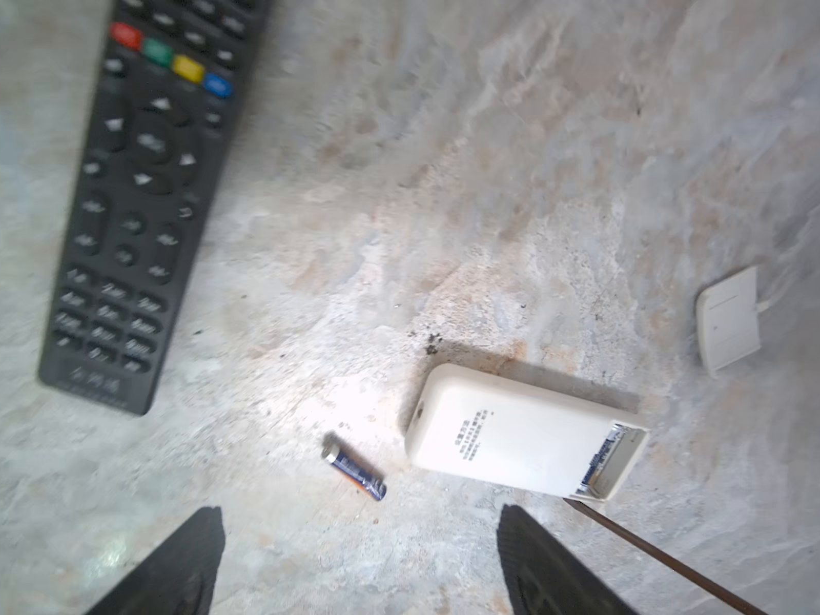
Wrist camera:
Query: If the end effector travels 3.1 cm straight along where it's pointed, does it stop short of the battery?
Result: yes
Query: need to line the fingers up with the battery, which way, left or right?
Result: left
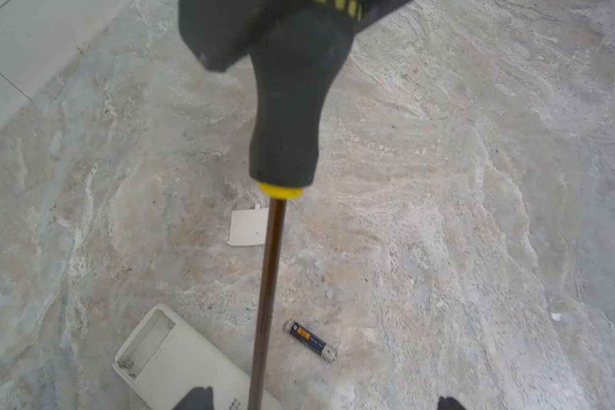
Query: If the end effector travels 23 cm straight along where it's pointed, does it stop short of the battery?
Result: no
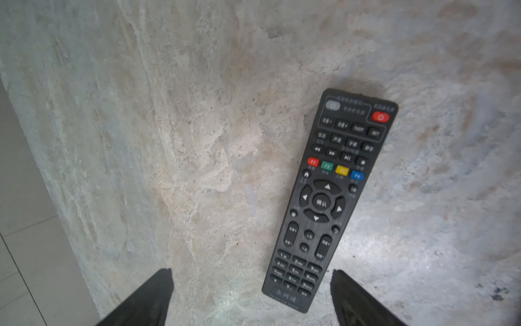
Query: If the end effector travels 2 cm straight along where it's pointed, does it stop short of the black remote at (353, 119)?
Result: yes
